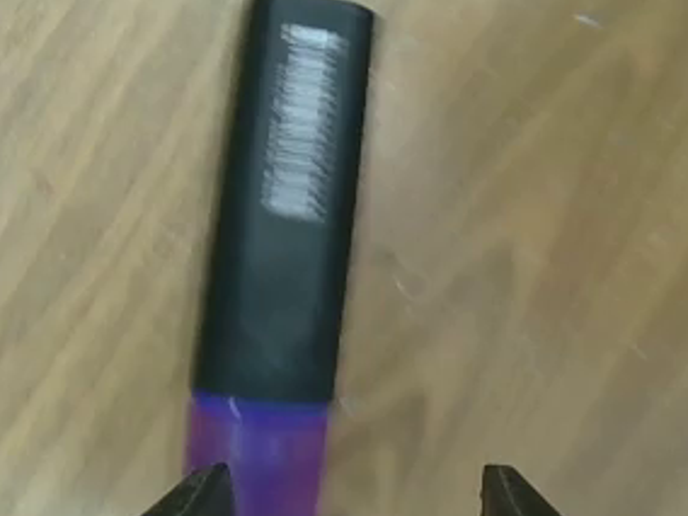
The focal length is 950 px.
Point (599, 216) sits 19.7 centimetres from the camera.
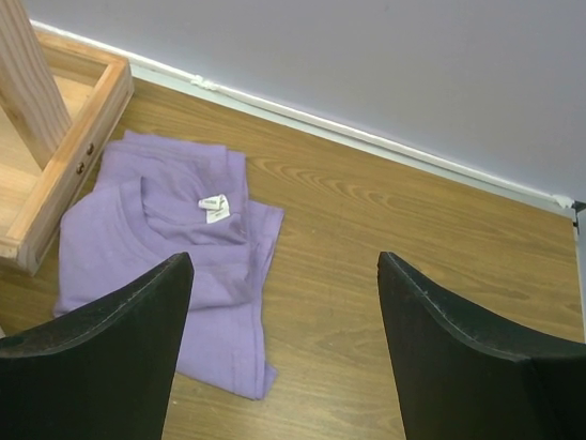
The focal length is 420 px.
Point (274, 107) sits 52.8 centimetres from the camera.
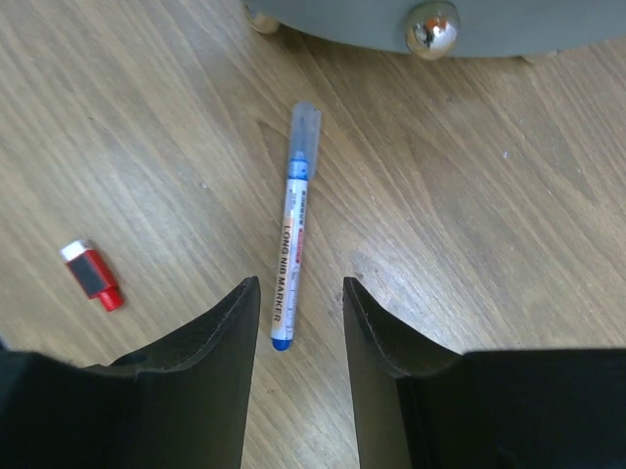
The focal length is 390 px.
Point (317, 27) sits 18.1 centimetres from the camera.
